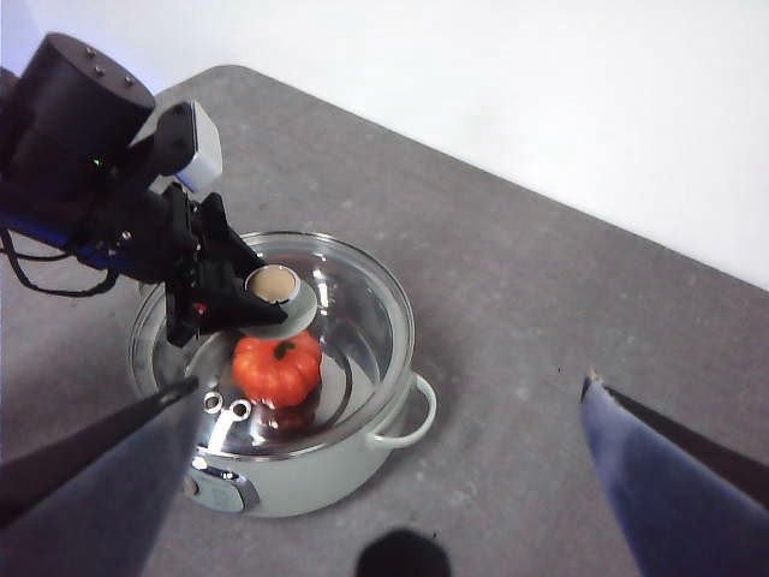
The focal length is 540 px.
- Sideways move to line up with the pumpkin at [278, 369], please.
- left: 100 millimeters
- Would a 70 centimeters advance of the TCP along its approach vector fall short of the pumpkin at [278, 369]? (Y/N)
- N
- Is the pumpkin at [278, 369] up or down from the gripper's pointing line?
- down
